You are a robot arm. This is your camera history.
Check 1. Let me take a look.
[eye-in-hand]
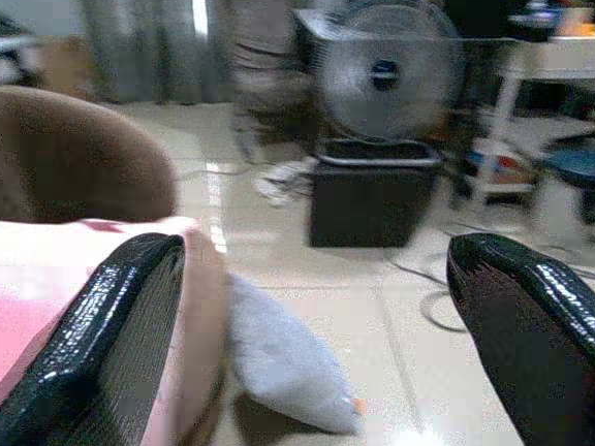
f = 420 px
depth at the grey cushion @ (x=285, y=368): 30.0 inches
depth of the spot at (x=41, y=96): 35.1 inches
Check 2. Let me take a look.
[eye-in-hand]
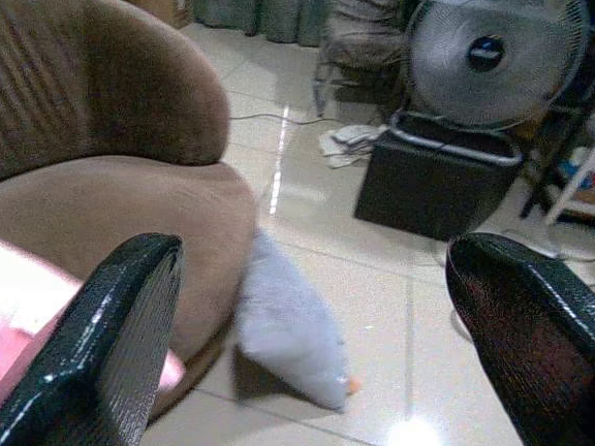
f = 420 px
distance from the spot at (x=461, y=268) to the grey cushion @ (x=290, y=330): 27.4 inches
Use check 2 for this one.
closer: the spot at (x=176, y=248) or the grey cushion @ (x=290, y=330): The spot at (x=176, y=248)
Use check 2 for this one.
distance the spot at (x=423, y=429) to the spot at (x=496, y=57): 38.2 inches
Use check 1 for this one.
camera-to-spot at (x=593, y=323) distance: 2.6 inches
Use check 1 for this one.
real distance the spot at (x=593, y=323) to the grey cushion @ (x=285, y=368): 29.2 inches
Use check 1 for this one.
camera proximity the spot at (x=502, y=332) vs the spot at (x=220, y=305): The spot at (x=502, y=332)
